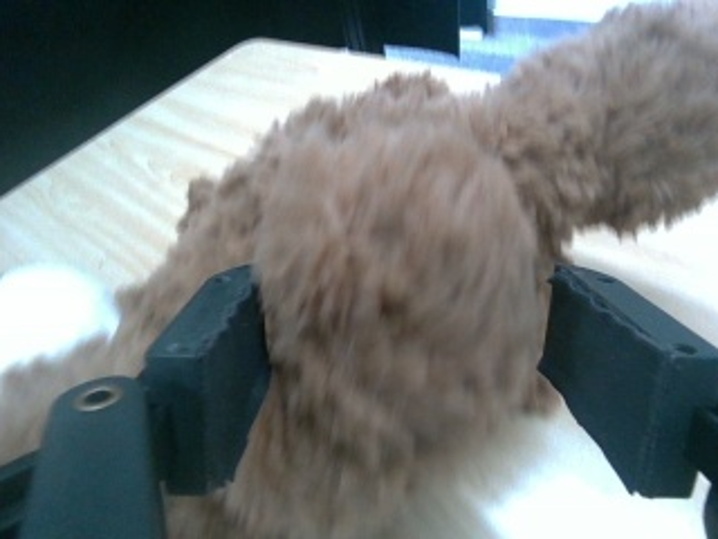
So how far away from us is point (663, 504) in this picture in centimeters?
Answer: About 16.3cm.
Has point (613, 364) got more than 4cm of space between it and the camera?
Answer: Yes.
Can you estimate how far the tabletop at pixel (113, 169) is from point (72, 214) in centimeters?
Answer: About 5.6cm.
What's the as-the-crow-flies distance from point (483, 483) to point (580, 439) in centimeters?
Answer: About 4.0cm.
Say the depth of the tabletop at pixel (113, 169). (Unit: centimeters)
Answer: About 41.3cm.
